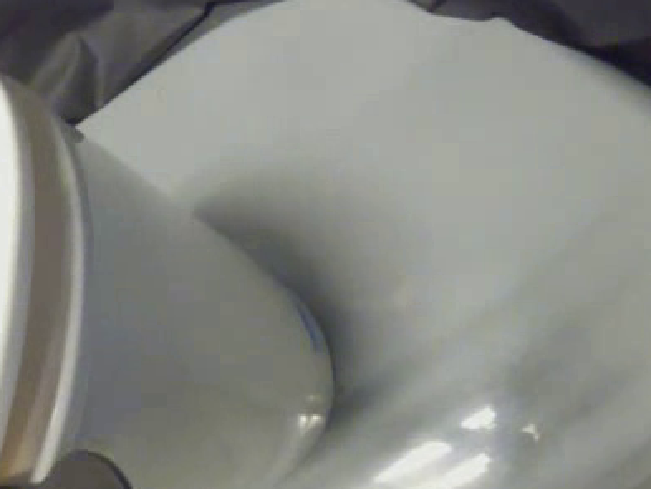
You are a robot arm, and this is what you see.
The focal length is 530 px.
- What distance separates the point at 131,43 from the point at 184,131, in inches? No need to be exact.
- around 9 inches
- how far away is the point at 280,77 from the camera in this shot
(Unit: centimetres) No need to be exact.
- around 75 centimetres
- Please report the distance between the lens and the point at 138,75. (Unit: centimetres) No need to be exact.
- around 86 centimetres
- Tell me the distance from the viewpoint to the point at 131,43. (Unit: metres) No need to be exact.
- around 0.82 metres
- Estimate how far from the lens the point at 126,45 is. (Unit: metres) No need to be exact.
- around 0.82 metres
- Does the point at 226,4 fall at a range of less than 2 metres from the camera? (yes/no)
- yes
